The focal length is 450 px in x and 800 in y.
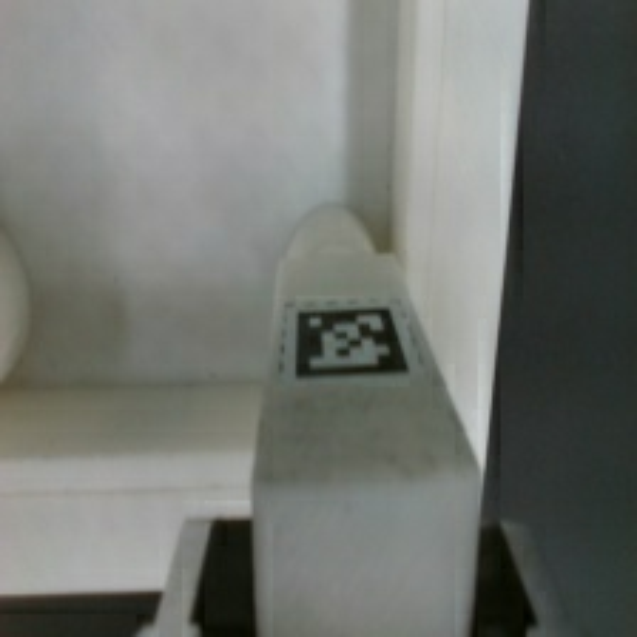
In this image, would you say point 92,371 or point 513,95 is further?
point 92,371

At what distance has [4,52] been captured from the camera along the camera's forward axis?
0.136 meters

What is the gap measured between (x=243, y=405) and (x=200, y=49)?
66 mm

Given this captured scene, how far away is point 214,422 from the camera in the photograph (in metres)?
0.148

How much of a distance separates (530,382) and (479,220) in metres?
0.062

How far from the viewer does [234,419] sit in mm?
149

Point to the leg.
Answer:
(354, 427)

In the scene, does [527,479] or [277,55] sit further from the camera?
[527,479]

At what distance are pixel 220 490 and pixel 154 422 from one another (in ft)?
0.086

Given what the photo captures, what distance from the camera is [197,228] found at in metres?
0.149

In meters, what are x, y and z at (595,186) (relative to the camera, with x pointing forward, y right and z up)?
(0.153, 0.093, 0.024)

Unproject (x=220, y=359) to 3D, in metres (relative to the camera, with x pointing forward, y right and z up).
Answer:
(0.159, -0.036, -0.009)

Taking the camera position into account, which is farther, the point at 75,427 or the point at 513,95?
the point at 75,427

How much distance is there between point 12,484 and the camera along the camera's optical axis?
0.138 metres

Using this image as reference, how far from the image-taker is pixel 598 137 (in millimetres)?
150

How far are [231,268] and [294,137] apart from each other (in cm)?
3.3

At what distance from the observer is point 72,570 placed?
0.144m

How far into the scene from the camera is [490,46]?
0.115 m
